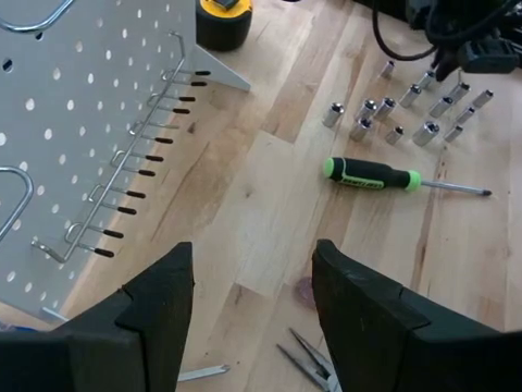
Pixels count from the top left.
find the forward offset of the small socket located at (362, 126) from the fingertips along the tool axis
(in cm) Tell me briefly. Something like 34.7cm.
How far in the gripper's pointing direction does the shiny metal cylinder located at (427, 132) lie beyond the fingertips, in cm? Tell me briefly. Estimated 33.4cm.
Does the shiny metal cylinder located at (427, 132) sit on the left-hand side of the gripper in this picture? nope
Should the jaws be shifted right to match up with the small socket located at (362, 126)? yep
